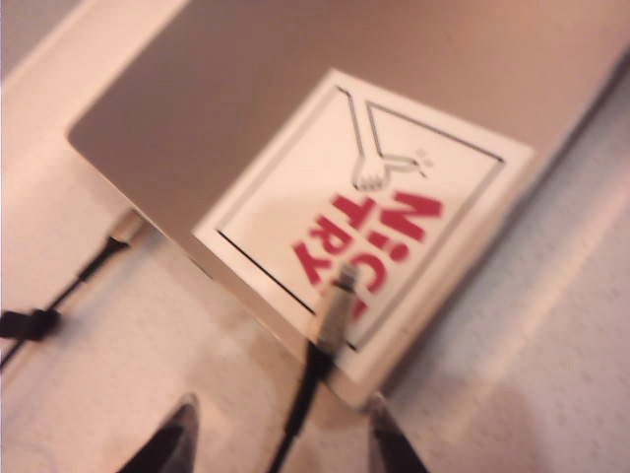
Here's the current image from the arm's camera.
Which of the point at (403, 71) and the point at (523, 284) is the camera farther from? Answer in a sentence.
Seen from the camera, of the point at (403, 71) and the point at (523, 284) the further one is the point at (403, 71).
Checking: how far is the red-lettered sticker seen at (369, 222) from my camera right now? Answer in a sentence.
From the lens, the red-lettered sticker seen at (369, 222) is about 5.9 inches away.
Guess how far the point at (612, 129) is from the lens. Answer in a sentence.
The point at (612, 129) sits 6.1 inches from the camera.
